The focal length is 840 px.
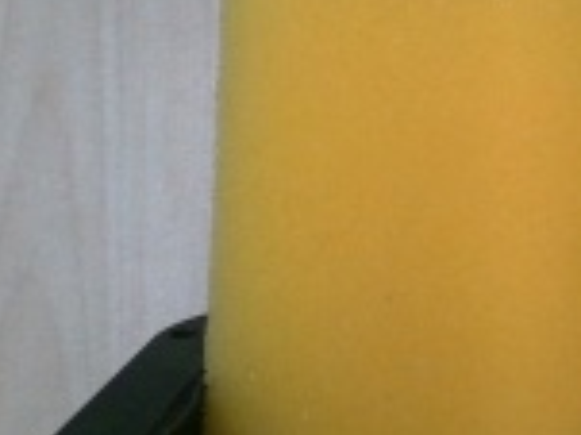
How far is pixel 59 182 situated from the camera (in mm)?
195

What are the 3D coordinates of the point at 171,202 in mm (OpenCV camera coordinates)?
(-24, -3, 187)

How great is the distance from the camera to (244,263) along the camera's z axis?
80 millimetres

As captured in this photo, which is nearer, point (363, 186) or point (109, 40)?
point (363, 186)

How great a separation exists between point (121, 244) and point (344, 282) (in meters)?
0.116

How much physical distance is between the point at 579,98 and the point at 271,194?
0.030 metres

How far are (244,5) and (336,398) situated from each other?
0.037m

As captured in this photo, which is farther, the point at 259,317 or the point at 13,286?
the point at 13,286

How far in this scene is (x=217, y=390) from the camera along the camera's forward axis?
80 mm

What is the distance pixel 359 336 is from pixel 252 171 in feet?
0.060

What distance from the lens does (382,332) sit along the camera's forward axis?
0.077 m

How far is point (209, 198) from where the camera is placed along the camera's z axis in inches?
7.30

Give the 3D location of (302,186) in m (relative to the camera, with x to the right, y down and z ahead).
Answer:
(0.001, -0.003, 0.080)

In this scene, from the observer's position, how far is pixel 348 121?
0.080m

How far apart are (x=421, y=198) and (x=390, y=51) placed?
0.014 metres

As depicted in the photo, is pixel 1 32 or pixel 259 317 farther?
pixel 1 32

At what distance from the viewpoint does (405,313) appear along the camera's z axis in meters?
0.077

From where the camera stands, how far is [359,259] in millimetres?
78

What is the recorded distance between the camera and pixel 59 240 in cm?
19.1

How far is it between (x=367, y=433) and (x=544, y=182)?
2.8 centimetres

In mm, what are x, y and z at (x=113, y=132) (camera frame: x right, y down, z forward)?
(-37, -18, 196)
